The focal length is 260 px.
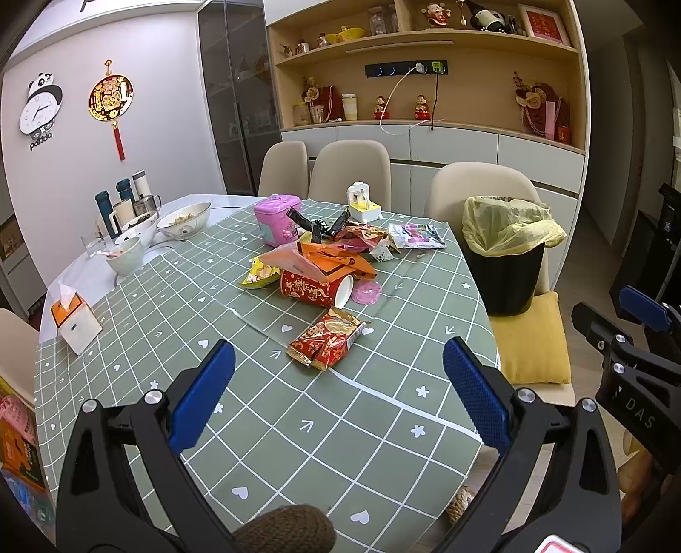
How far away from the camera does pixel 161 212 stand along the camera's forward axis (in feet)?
3.28

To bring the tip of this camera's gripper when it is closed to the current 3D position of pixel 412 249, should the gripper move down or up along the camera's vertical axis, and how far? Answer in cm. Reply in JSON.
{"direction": "up", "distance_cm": 7.7}

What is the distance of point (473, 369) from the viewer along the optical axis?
0.08 meters

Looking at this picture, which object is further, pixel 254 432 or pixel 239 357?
pixel 239 357

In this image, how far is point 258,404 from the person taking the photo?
250 mm

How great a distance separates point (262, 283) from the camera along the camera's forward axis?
1.343 feet

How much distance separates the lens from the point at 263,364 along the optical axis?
0.30 meters

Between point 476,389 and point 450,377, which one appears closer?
point 476,389

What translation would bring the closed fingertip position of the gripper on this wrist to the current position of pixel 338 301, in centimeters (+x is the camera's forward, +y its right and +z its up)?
(23.4, 0.1, -0.7)

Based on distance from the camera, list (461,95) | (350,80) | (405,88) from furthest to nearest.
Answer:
(350,80)
(405,88)
(461,95)

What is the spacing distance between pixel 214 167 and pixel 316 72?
1.22 metres

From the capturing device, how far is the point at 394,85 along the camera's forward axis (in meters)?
1.20

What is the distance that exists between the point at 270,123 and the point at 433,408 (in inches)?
70.62

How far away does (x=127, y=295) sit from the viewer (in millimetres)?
451

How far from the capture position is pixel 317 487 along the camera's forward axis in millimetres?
173

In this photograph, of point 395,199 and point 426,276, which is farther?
point 395,199

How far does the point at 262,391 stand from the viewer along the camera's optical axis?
0.27m

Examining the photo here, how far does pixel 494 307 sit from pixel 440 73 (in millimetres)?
1236

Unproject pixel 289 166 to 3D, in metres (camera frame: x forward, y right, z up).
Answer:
(1.419, -0.280, 0.608)

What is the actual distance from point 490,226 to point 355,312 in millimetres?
364

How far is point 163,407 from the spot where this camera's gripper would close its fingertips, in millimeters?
89

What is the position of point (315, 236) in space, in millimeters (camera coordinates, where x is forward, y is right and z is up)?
(383, -33, 51)

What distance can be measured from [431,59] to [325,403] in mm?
1573

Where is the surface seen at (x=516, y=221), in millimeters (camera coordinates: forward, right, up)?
(434, 361, 100)

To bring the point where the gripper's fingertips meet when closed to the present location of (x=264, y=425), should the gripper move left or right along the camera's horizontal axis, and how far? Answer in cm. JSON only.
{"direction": "left", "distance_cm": 7.6}

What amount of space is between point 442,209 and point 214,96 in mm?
2053

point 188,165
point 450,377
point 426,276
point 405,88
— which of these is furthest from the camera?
point 188,165
